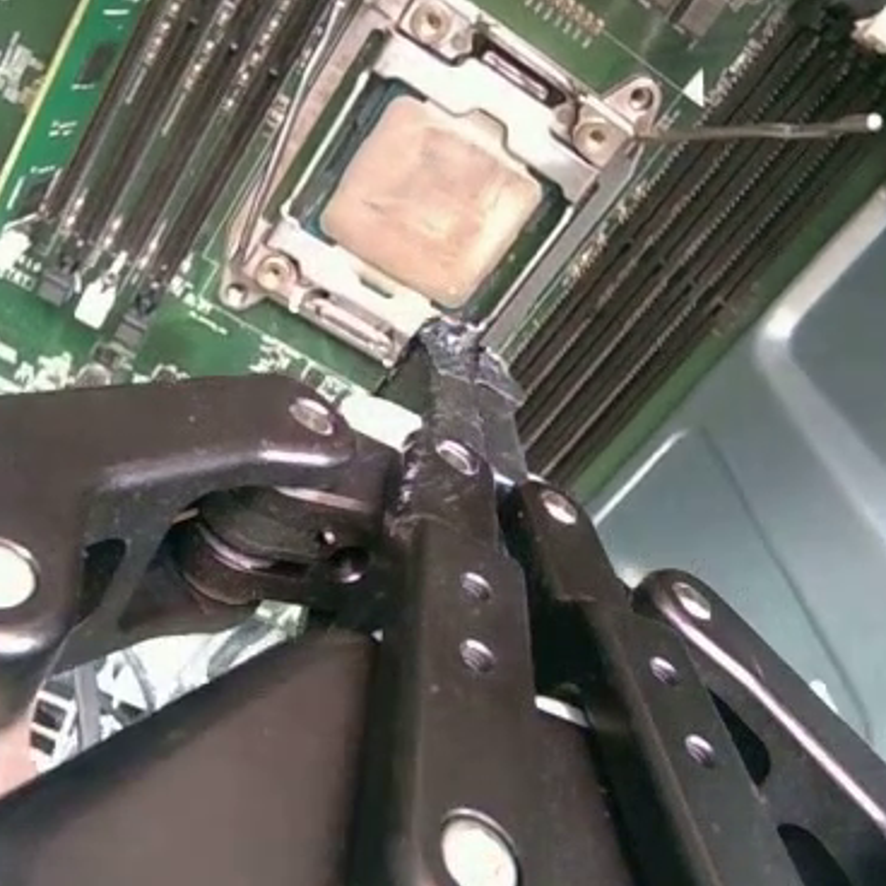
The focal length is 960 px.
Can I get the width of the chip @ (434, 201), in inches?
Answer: I'd say 1.7 inches.
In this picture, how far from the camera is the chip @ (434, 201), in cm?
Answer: It's about 22.7 centimetres away.
